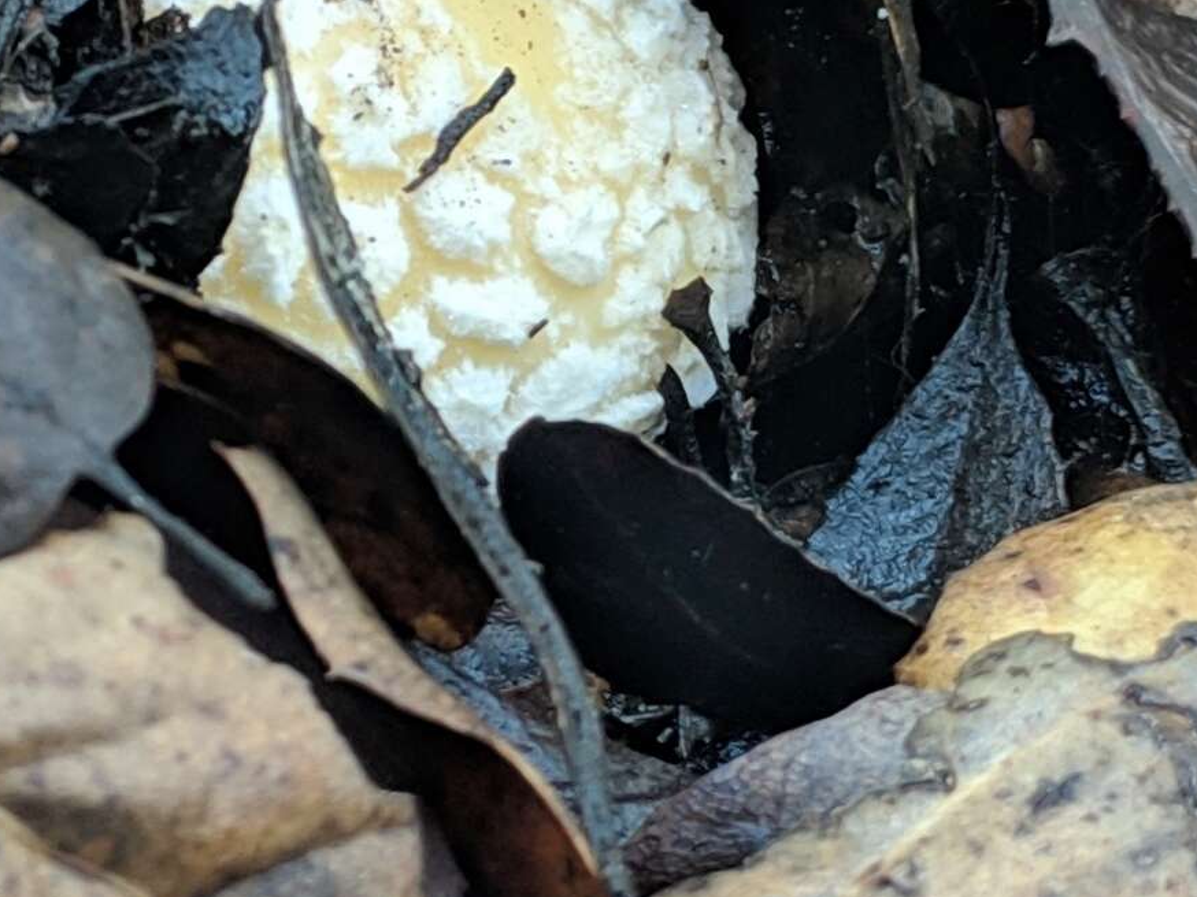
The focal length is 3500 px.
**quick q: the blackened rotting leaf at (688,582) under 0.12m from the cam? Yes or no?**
No

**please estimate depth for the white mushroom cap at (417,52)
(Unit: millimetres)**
204mm

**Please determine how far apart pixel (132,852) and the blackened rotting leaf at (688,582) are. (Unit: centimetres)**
3.8cm

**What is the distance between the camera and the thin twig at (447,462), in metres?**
0.171m

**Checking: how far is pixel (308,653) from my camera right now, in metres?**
0.164m

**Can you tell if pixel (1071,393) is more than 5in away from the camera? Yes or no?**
Yes

